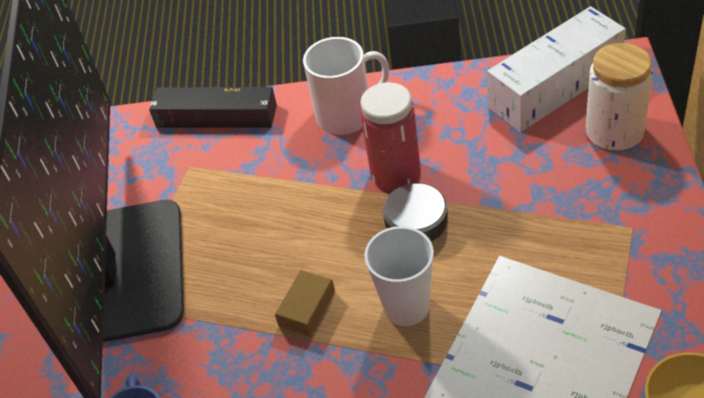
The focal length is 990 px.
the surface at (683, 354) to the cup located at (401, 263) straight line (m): 0.35
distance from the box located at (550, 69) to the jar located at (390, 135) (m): 0.27
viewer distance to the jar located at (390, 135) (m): 1.28
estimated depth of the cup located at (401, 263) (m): 1.22
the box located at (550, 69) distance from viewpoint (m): 1.38
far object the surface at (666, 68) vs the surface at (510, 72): surface at (666, 68)
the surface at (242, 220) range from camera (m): 1.37
